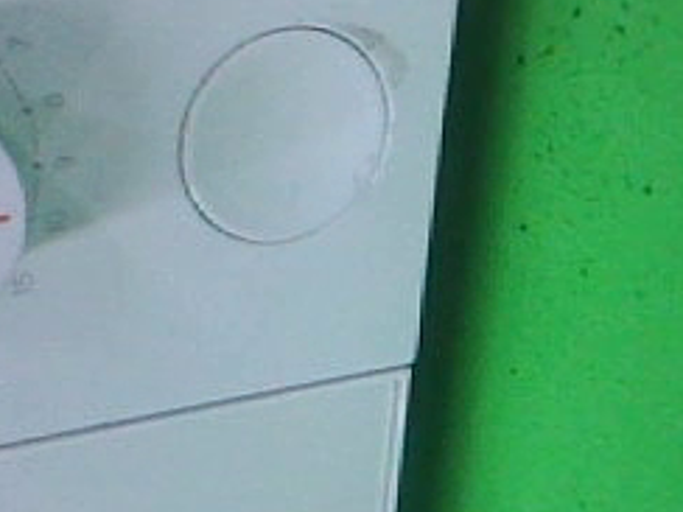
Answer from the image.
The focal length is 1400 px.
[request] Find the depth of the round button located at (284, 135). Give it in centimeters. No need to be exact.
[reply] 21
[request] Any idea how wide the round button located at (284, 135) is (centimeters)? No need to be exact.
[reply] 3
